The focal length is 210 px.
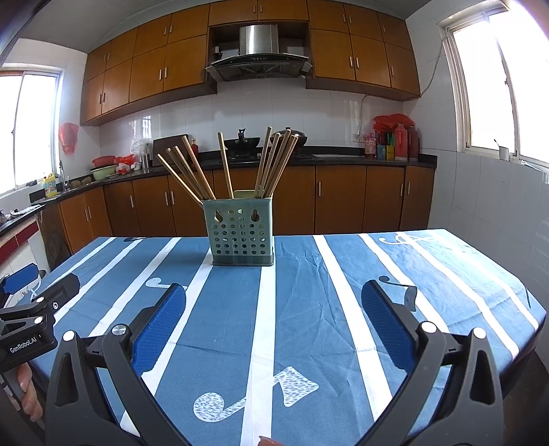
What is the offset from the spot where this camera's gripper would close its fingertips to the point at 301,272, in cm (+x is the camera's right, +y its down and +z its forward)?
(5.1, 6.2, 27.6)

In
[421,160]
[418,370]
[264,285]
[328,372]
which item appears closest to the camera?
[418,370]

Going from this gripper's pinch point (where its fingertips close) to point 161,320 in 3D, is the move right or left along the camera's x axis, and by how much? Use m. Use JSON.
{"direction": "left", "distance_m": 0.053}

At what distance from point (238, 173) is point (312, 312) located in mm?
1352

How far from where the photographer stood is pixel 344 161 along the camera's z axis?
150.0 centimetres

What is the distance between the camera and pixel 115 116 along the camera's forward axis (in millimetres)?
1663

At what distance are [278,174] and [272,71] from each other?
181.1 centimetres

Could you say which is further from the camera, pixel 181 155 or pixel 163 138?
pixel 163 138

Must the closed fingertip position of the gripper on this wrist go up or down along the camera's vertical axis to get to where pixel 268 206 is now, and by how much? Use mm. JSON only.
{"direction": "up", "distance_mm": 66}

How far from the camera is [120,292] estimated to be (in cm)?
31.9

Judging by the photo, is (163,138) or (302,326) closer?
(302,326)

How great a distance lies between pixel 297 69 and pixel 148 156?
175.0 centimetres

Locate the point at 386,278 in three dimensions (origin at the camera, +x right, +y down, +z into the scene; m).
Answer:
(0.219, 0.109, 0.363)

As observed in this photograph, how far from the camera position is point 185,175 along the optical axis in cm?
34.8

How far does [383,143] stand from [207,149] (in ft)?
5.917

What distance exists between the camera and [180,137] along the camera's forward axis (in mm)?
1891

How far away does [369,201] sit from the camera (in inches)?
63.14

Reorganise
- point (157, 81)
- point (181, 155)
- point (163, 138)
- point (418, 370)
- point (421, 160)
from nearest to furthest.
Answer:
point (418, 370) → point (181, 155) → point (157, 81) → point (421, 160) → point (163, 138)

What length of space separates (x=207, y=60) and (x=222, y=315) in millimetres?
1955

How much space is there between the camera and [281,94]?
1.827m

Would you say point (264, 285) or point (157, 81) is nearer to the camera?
point (264, 285)

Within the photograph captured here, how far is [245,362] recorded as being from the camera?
8.47 inches

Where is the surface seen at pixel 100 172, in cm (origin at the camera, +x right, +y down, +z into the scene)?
(-190.0, -54.5, 168.1)

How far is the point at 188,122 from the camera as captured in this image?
1.894 m

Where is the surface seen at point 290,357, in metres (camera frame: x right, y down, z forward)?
(0.020, 0.165, 0.222)

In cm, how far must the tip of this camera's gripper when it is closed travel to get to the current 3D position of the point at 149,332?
8.2

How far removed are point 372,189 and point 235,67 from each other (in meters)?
1.546
